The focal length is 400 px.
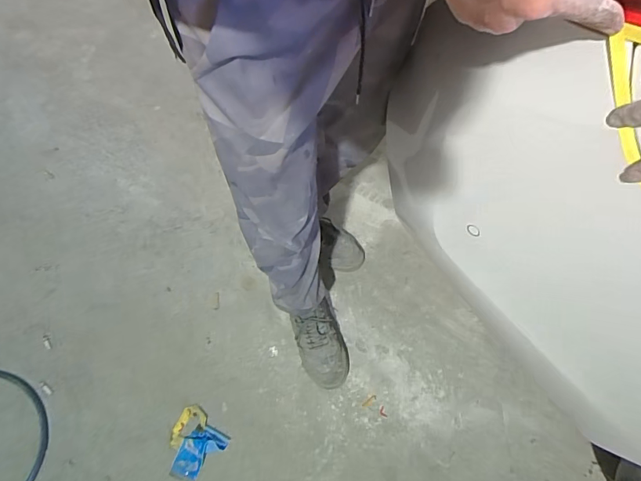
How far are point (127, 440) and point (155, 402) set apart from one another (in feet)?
0.289

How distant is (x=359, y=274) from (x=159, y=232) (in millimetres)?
553

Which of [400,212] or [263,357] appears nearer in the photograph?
[400,212]

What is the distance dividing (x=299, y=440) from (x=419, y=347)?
1.180 ft

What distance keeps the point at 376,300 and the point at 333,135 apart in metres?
0.488

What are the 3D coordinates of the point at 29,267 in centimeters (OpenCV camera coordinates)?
(-72.7, 6.7, 100.1)

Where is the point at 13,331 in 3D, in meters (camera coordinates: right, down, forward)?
(-0.729, 0.215, 0.949)

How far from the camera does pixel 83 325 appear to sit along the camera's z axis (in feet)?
3.131

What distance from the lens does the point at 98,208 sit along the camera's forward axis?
1.122 meters

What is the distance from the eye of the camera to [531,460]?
0.908m

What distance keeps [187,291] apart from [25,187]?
578mm

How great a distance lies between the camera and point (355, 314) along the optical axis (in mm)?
1027

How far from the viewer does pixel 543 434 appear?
3.047ft

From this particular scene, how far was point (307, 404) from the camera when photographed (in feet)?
3.041

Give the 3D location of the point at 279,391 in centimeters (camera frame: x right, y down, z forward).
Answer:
(-9.6, 35.3, 94.0)

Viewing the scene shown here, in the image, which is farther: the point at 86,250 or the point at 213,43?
the point at 86,250

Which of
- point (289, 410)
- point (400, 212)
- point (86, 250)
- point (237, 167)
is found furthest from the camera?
point (86, 250)

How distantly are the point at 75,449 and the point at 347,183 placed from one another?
90.5cm

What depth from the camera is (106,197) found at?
3.741 feet

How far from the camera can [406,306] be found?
3.418 feet

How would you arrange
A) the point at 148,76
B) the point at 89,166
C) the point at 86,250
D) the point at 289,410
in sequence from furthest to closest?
the point at 148,76 > the point at 89,166 > the point at 86,250 > the point at 289,410

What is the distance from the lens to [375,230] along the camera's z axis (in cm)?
111.9

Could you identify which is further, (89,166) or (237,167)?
(89,166)
